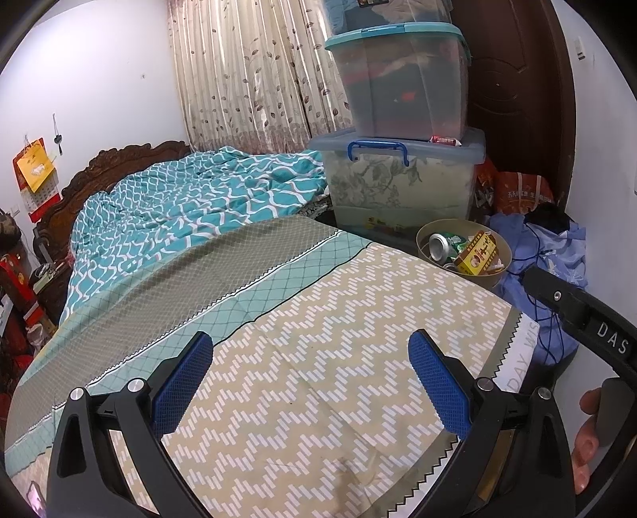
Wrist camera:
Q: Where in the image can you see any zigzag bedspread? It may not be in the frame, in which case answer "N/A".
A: (303, 399)
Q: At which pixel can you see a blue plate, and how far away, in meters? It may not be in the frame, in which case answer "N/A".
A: N/A
